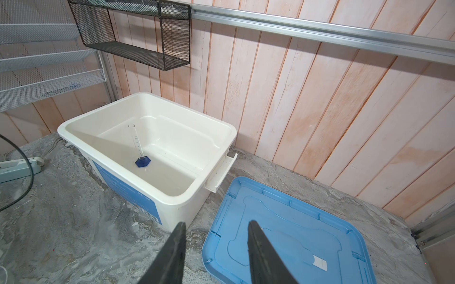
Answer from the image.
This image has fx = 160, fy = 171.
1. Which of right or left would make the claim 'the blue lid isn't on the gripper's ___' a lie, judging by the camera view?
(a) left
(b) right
(b)
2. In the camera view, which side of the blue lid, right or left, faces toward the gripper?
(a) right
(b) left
(b)
